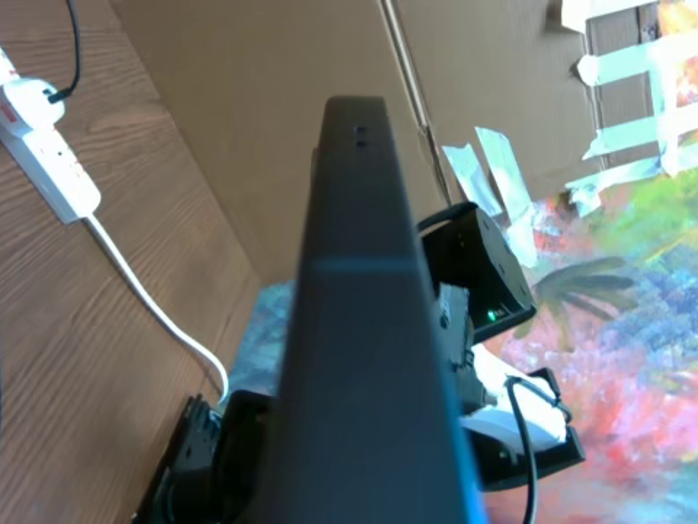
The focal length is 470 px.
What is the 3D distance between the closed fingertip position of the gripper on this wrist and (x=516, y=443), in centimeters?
36.7

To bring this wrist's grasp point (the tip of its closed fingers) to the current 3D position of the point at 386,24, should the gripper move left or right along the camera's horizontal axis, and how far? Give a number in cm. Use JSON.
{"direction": "right", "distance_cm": 6.2}

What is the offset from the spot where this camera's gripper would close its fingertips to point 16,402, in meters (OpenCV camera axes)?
(-0.301, 0.093, 0.334)

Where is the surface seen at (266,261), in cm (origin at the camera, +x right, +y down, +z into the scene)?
(-17.9, -0.2, 103.8)

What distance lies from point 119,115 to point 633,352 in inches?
47.96

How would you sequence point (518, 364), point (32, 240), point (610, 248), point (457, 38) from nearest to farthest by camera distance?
point (32, 240) → point (457, 38) → point (610, 248) → point (518, 364)

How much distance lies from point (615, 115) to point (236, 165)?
0.725m

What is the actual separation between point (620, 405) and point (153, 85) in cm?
133.8

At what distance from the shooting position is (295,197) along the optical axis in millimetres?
960

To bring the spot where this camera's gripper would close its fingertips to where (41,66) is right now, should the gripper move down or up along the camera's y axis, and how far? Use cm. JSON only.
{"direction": "up", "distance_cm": 27.8}

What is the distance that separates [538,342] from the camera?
1.136 m

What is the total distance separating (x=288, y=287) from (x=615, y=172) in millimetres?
720

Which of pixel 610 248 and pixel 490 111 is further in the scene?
pixel 610 248

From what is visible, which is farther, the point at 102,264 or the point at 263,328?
the point at 263,328

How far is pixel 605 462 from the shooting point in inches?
52.92

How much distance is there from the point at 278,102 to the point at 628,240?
2.552 feet

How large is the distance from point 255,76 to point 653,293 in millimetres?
975

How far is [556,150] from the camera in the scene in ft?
2.938

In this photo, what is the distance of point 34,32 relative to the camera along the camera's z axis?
601 mm

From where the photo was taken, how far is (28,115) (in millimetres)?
479

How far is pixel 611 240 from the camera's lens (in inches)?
39.05

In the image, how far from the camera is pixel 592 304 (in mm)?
1075

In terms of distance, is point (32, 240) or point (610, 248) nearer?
point (32, 240)

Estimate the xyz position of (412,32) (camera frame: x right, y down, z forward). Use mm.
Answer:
(109, -393, 806)

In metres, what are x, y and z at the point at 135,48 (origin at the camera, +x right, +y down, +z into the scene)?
(-0.377, -0.377, 0.841)

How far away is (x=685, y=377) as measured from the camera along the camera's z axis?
1.177 metres

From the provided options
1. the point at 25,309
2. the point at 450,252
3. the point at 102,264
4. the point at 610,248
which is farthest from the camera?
the point at 610,248
